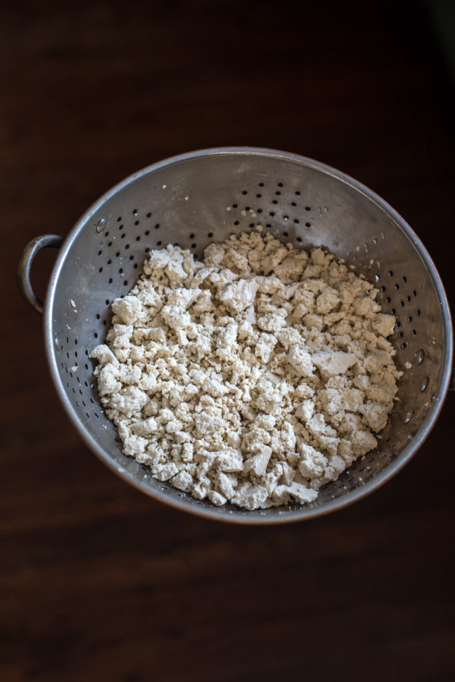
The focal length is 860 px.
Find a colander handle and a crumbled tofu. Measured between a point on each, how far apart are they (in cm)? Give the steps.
Colander handle: at (27, 266), depth ~ 51.0 cm
Crumbled tofu: at (248, 370), depth ~ 53.8 cm
Offset in the image plane ~ 14.7 cm
Depth offset = 53.8 - 51.0 = 2.8 cm
Straight-line distance = sqrt(offset in the image plane**2 + depth offset**2) = sqrt(14.7**2 + 2.8**2) = 15.0 cm
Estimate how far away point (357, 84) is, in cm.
68.0
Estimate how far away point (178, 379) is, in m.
0.538
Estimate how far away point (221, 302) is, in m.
0.566
